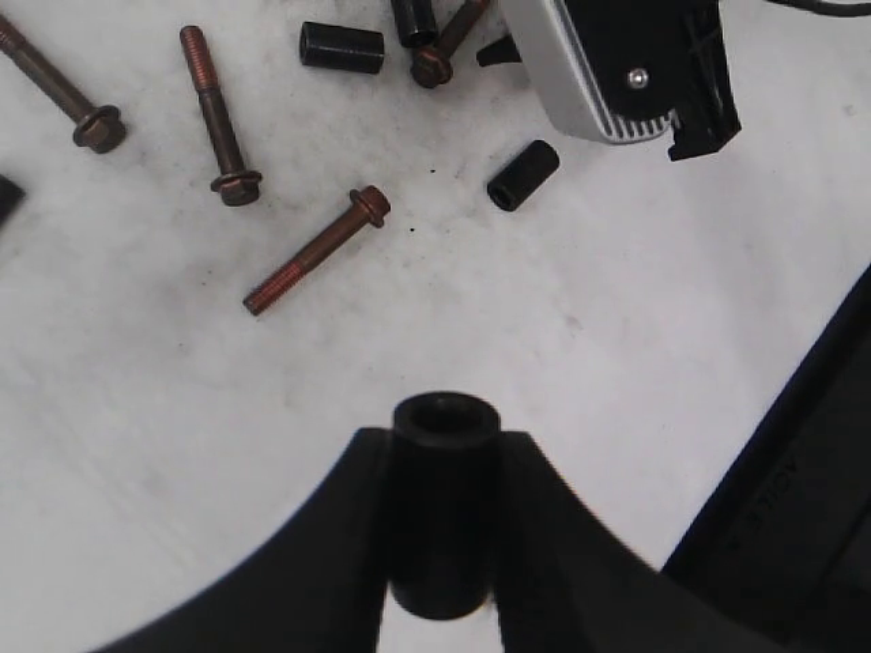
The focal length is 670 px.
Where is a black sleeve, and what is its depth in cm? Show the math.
Position in the image: (445, 506)
Edge pixels: (435, 620), (449, 391)
Span in pixels = √((449 − 435)² + (620 − 391)²) = 229 px
Physical span ≈ 3.7 cm
Depth = focal length × physical span ÷ span in pixels = 670 × 3.7 ÷ 229 = 10.8 cm
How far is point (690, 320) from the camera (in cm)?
35.3
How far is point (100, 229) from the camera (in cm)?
26.1
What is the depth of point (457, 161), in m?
0.32
